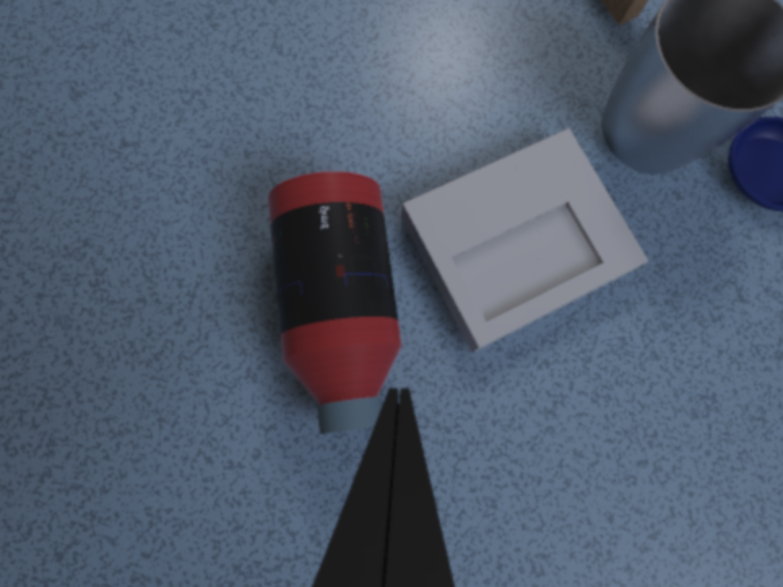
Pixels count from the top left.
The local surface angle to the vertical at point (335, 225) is 81 deg.
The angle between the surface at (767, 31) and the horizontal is 90 deg.
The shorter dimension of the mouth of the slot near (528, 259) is 4 cm.
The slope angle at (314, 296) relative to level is 18 deg.
